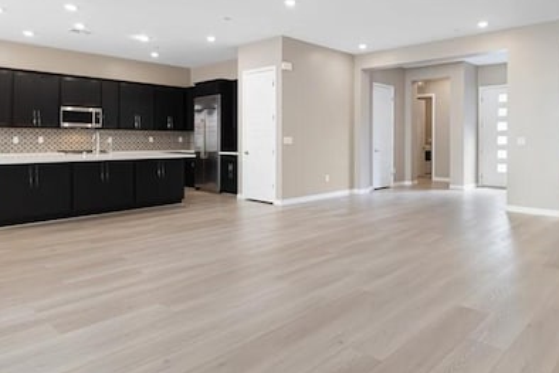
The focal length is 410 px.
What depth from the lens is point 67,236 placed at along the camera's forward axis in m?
4.89

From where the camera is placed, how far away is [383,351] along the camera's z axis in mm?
2157

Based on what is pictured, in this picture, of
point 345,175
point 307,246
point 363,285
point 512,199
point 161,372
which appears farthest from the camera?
point 345,175

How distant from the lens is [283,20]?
19.5 feet

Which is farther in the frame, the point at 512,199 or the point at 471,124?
the point at 471,124

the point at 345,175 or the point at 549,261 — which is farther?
the point at 345,175

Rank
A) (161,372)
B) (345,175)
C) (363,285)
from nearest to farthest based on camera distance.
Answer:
(161,372) < (363,285) < (345,175)

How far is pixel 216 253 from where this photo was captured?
4083 mm

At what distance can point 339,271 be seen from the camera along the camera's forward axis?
11.3ft

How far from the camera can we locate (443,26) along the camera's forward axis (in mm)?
6044

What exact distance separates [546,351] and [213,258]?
269 cm

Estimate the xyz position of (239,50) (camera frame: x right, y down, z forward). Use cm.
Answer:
(-75, -261, 768)

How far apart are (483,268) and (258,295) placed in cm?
193

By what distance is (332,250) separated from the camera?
4.12 meters

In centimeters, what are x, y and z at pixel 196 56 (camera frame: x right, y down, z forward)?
(-174, -279, 865)

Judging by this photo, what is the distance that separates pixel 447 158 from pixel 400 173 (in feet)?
5.72

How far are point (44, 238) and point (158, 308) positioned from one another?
2684 mm

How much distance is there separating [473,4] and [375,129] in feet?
13.3

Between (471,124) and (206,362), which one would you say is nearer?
(206,362)

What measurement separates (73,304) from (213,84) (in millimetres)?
6550

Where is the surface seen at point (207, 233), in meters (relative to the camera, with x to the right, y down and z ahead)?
(-0.83, 0.54, 4.97)

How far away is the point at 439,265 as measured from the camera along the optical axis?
3530 millimetres

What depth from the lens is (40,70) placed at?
26.0 ft
